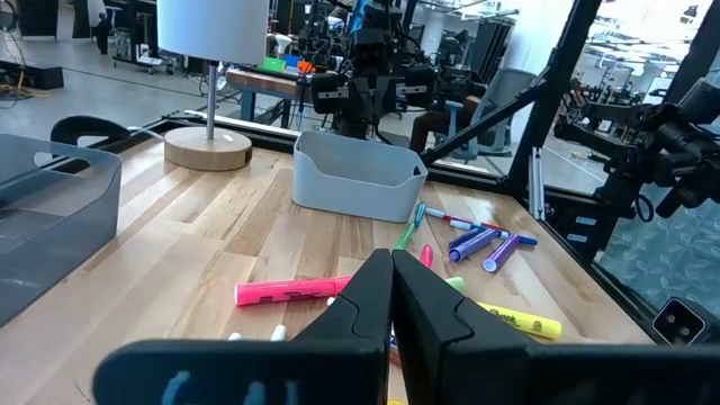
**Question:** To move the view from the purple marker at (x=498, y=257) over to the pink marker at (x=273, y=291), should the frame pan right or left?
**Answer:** left

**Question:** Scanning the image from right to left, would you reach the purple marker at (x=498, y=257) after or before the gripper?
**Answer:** before

